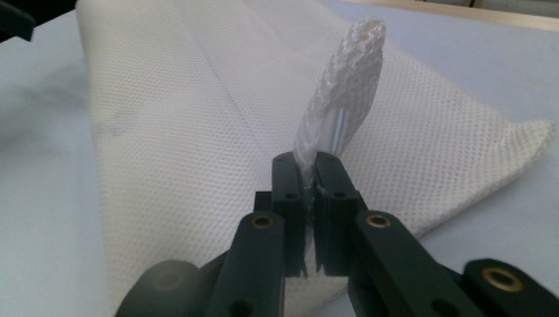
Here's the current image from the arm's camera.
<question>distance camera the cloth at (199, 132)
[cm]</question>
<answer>21.6 centimeters</answer>
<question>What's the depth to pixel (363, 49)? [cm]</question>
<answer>12.0 centimeters</answer>
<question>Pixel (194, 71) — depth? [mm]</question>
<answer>266 millimeters</answer>
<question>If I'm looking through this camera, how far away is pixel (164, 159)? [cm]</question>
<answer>20.1 centimeters</answer>
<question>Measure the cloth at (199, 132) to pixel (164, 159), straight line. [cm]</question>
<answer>3.2 centimeters</answer>
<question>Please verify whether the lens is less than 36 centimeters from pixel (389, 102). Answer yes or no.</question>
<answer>Yes</answer>
